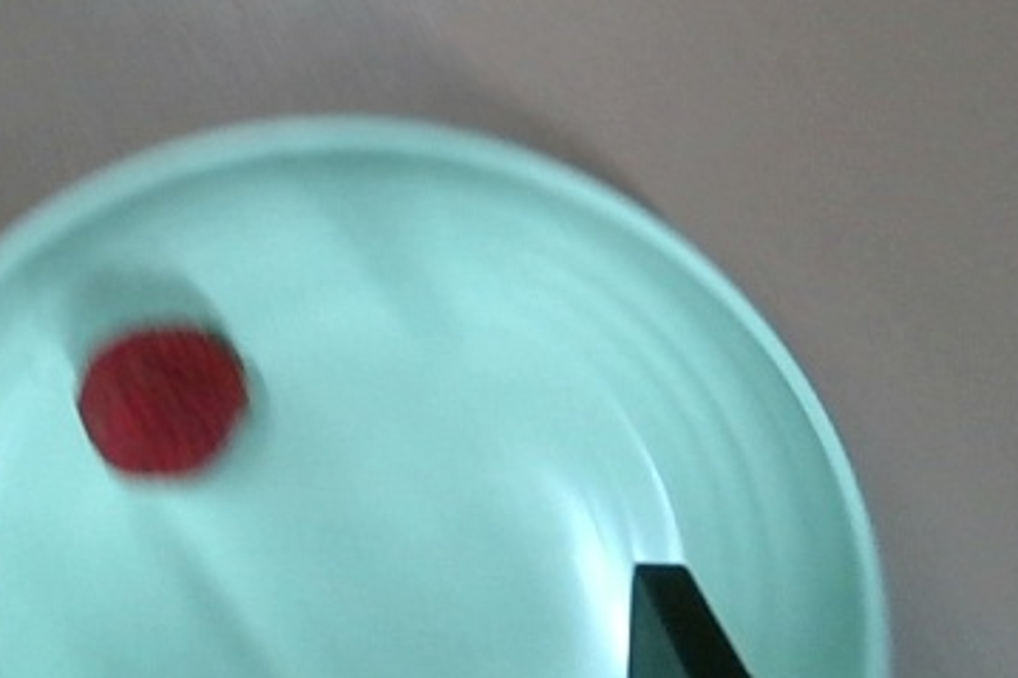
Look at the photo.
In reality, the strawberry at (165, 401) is 0.030 m wide.
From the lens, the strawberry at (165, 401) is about 0.199 m away.
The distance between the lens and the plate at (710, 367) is 0.210 m.
